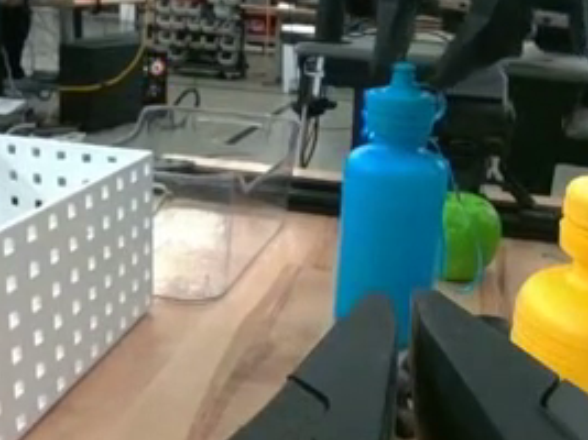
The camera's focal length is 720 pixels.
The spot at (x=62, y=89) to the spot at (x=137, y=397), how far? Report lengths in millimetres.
4456 mm
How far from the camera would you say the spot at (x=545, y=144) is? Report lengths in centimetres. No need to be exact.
104 cm
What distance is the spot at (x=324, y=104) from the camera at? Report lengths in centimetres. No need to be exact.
124 cm
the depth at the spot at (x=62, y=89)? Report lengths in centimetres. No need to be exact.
458 cm
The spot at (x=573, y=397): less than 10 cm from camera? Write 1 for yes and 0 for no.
1
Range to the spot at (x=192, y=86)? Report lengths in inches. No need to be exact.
192 in
